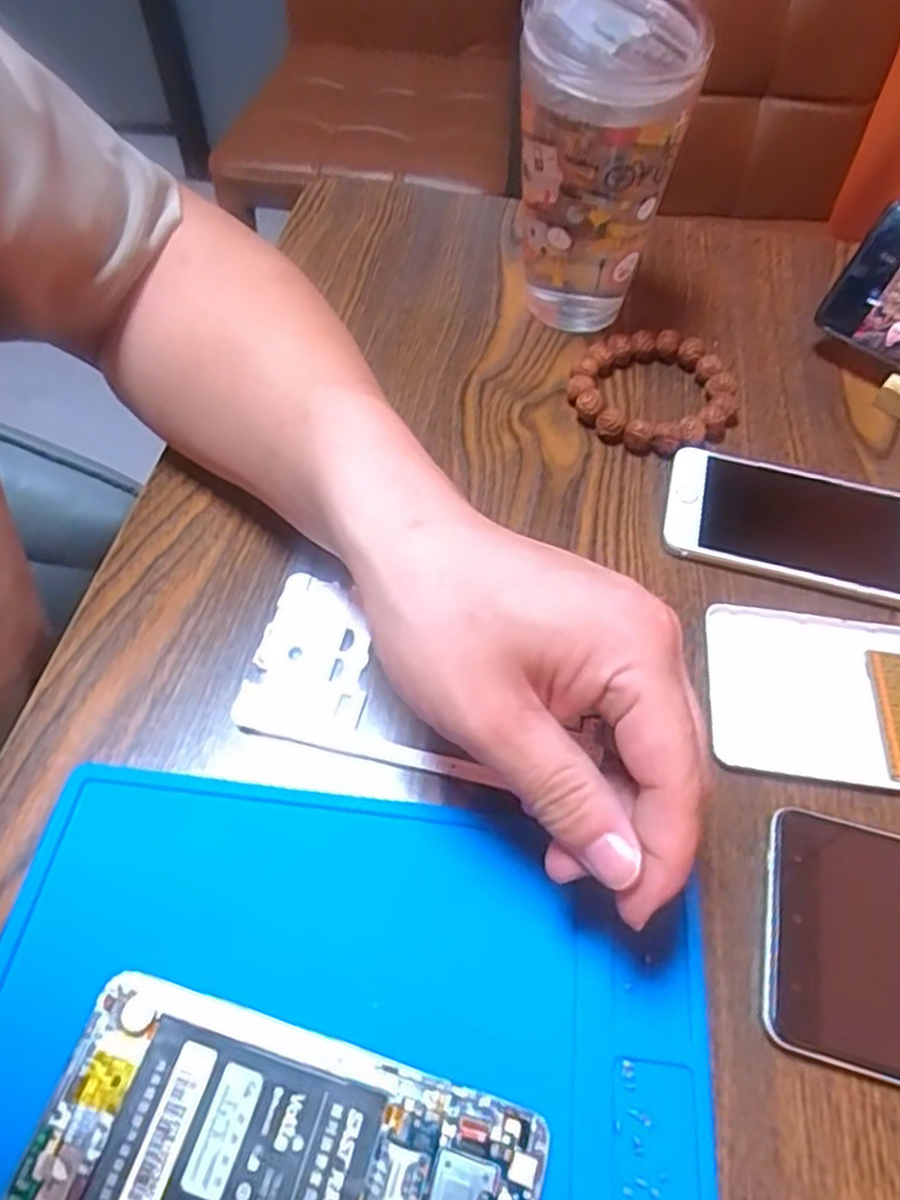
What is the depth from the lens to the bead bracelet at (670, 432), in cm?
41.4
